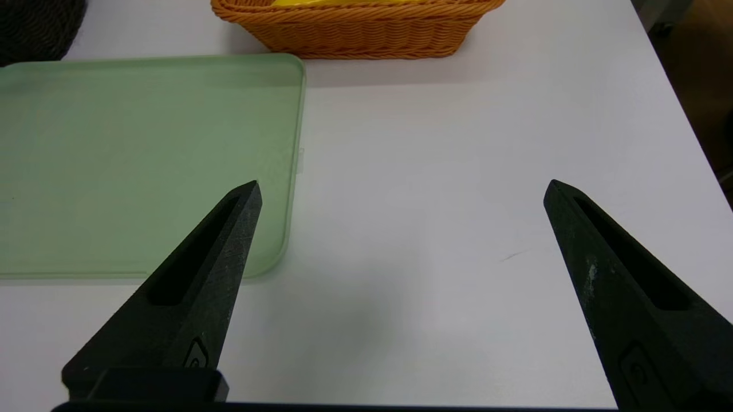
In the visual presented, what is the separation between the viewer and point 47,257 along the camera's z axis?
341 mm

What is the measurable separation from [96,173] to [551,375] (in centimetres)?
46.2

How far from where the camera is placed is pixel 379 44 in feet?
1.358

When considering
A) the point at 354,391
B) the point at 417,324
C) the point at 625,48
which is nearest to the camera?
the point at 354,391

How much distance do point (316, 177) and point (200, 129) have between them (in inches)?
5.68

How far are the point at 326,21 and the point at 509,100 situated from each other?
0.688 feet

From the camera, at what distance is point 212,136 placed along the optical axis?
0.396 meters

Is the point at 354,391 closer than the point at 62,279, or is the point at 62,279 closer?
the point at 354,391

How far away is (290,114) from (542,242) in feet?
0.935

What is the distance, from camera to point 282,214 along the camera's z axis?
35.1 cm

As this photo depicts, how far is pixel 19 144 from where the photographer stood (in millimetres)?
401

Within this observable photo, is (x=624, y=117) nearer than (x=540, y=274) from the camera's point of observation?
No

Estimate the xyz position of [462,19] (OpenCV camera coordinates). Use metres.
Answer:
(0.092, -0.187, 0.366)

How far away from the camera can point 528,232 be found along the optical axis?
1.095 ft

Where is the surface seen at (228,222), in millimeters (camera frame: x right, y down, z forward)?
(-37, 4, 97)

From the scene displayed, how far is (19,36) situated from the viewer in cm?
41.4

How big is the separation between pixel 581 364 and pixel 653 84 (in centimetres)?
32.0

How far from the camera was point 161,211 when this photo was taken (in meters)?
0.358

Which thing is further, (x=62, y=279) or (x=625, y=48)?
(x=625, y=48)

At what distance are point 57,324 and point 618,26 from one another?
2.194ft

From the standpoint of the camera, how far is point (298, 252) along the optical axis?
335 mm

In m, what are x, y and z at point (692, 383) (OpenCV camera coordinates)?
(0.053, 0.029, 0.060)

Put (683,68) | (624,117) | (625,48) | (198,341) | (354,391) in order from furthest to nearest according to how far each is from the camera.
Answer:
(683,68)
(625,48)
(624,117)
(354,391)
(198,341)
